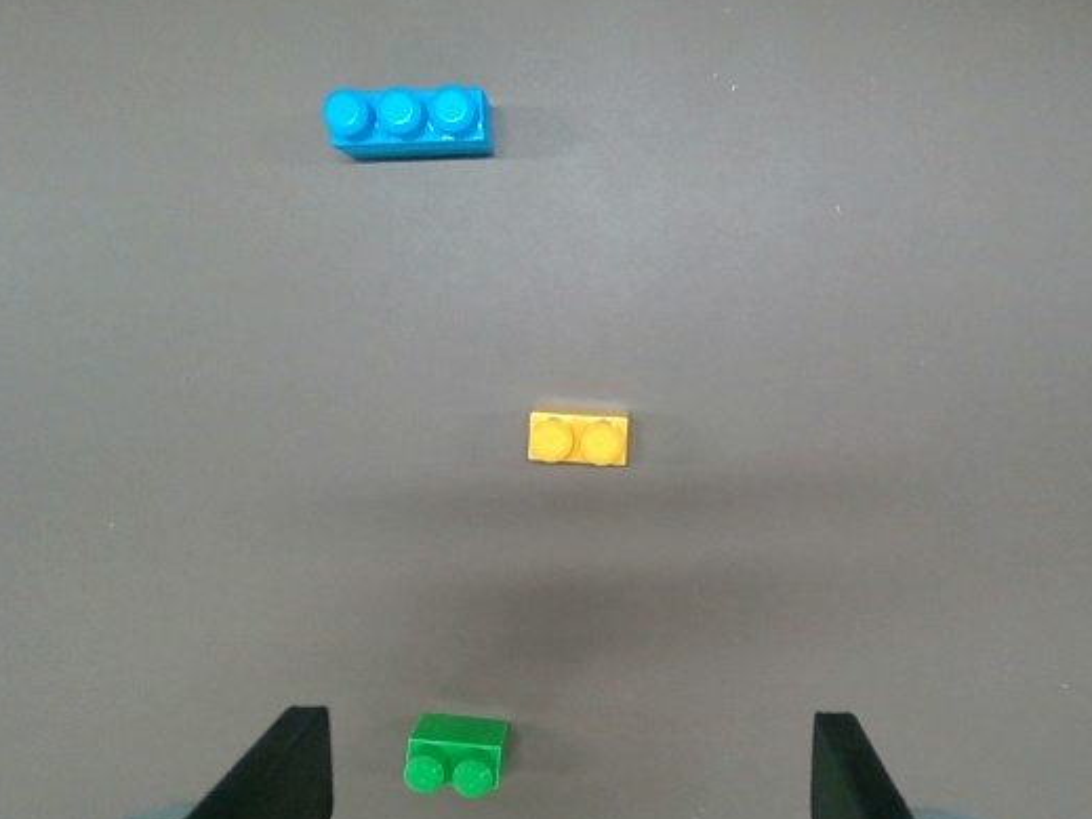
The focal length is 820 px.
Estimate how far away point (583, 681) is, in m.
0.581
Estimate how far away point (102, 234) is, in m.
0.536
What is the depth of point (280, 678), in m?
0.578
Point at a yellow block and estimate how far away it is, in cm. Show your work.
Position in the image: (562, 436)
Endpoints: (528, 435), (625, 440)
Span in pixels = √((625 − 528)² + (440 − 435)²) = 97 px
Actual span ≈ 6.1 cm
Distance from the camera = focal length × actual span / span in pixels = 820 × 6.1 / 97 = 51.6 cm
